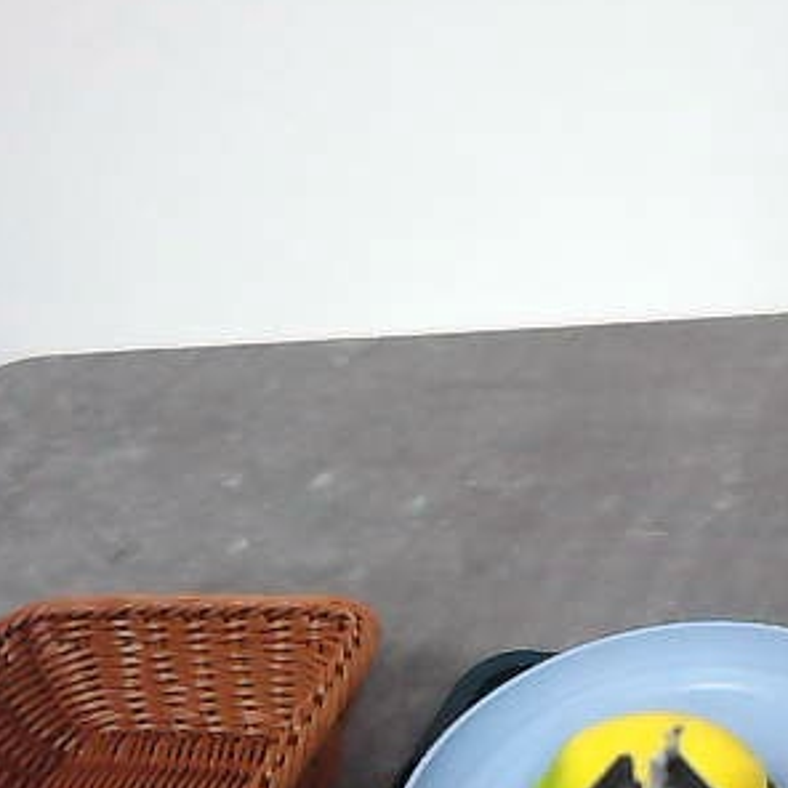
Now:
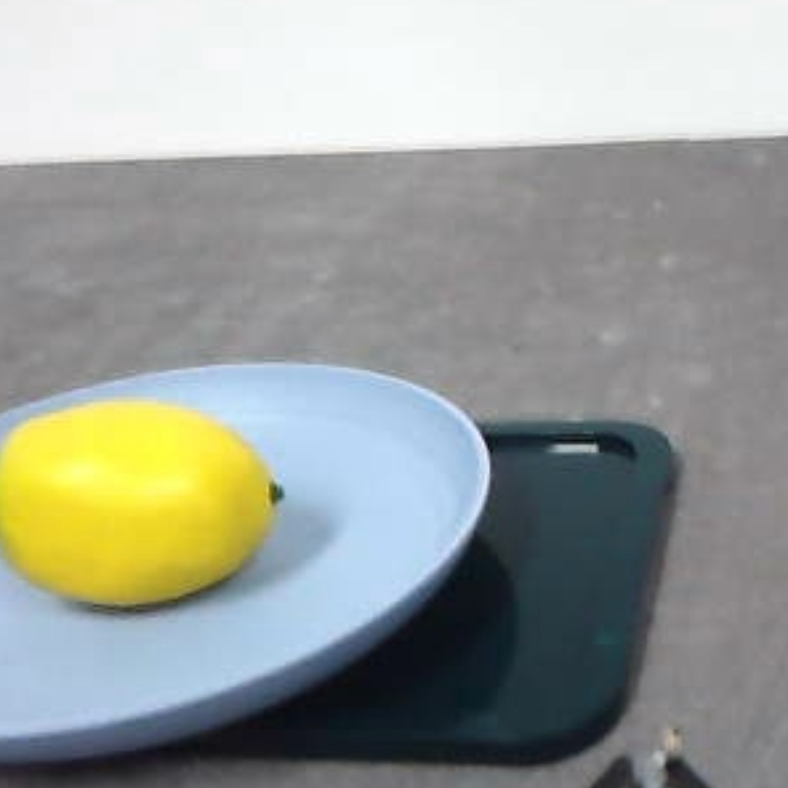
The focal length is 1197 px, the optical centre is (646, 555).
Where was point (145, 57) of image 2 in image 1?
[548, 243]
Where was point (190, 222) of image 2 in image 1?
[600, 408]
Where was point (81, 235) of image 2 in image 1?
[509, 424]
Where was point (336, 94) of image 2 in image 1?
[716, 267]
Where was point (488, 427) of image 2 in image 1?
out of view
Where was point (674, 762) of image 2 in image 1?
on the gripper
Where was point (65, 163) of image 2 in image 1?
[477, 334]
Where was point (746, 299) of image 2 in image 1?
out of view
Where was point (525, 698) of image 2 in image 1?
out of view
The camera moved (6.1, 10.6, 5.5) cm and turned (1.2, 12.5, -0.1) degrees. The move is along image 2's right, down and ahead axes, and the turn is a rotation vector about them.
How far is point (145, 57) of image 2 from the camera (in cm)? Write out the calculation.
Same point in image 1: (548, 243)
Lens distortion: small
With the camera's turn undone = (548, 243) rotated by (-1.2, -12.5, 0.1) degrees = (278, 257)
Shift in y = 257 - 57 = 200 px
Pixels from centre = 257 - 555 = -298 px
Depth = (focal length · move down - pixels from centre · move ahead) / shift = (1197 · 10.6 - (-298) · 5.5) / 200 = (12688.2 - (-1639)) / 200 = 14327.2 / 200 = 71.6 cm
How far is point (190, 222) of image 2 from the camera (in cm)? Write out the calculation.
Same point in image 1: (600, 408)
Lens distortion: small
With the camera's turn undone = (600, 408) rotated by (-1.2, -12.5, 0.1) degrees = (333, 429)
Shift in y = 429 - 222 = 207 px
Pixels from centre = 429 - 555 = -126 px
Depth = (focal length · move down - pixels from centre · move ahead) / shift = (1197 · 10.6 - (-126) · 5.5) / 207 = (12688.2 - (-693)) / 207 = 13381.2 / 207 = 64.6 cm
